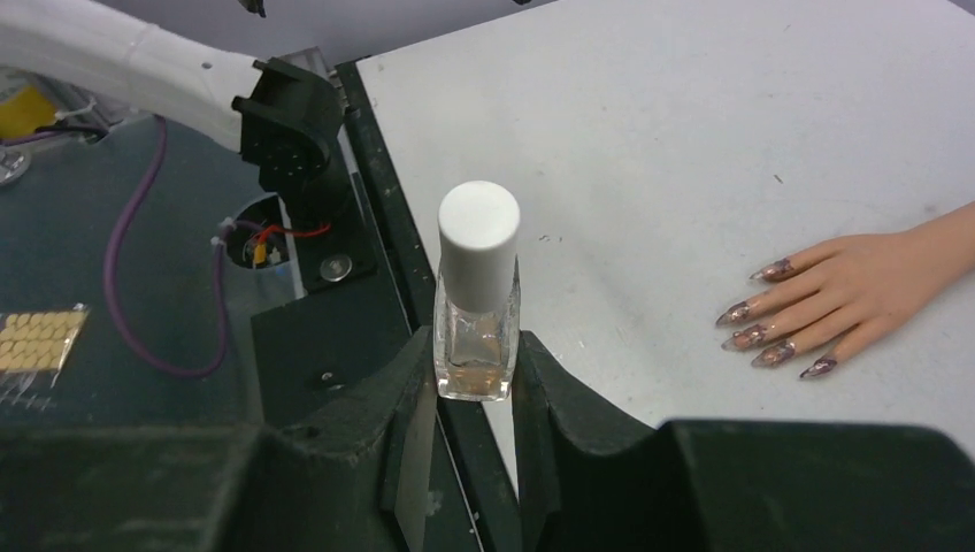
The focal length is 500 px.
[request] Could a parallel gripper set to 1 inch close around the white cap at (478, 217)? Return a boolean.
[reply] true
